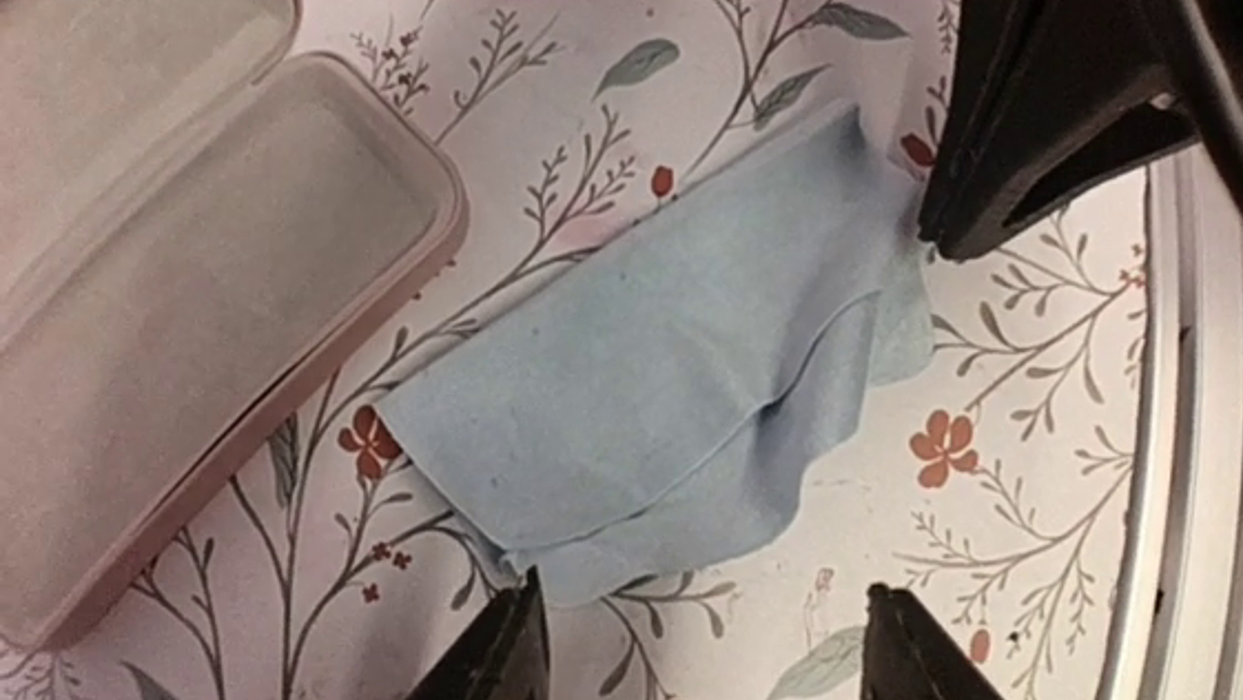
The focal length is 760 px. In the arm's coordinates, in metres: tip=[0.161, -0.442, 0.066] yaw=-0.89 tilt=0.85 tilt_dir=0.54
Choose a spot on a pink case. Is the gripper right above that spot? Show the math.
Pink case: at (224, 209)
Going straight down, the gripper lands at: (661, 593)
Error right in the image ≈ -0.112 m
Error up in the image ≈ 0.083 m
Image right, in the arm's axes = (cos(yaw), sin(yaw)) = (cos(-0.89), sin(-0.89)) = (0.629, -0.777)
Image up, in the arm's axes = (-sin(yaw), cos(yaw)) = (0.777, 0.629)
Move = error right × image right + error up × image up = -0.112 × (0.629, -0.777) + 0.083 × (0.777, 0.629) = (-0.006, 0.139) m
Goal = tip + move = (0.161, -0.442) + (-0.006, 0.139) = (0.155, -0.303) m
Length of the move = √((-0.006)² + 0.139²) = 0.139 m
Lined up (within 0.02 m)? 0.139 ≥ 0.02, so no
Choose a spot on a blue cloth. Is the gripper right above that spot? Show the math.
Blue cloth: at (628, 430)
Going straight down, the gripper lands at: (661, 593)
Error right in the image ≈ -0.007 m
Error up in the image ≈ 0.035 m
Image right, in the arm's axes = (cos(yaw), sin(yaw)) = (cos(-0.89), sin(-0.89)) = (0.629, -0.777)
Image up, in the arm's axes = (-sin(yaw), cos(yaw)) = (0.777, 0.629)
Move = error right × image right + error up × image up = -0.007 × (0.629, -0.777) + 0.035 × (0.777, 0.629) = (0.023, 0.027) m
Goal = tip + move = (0.161, -0.442) + (0.023, 0.027) = (0.184, -0.415) m
Length of the move = √(0.023² + 0.027²) = 0.035 m
Lined up (within 0.02 m)? 0.035 ≥ 0.02, so no
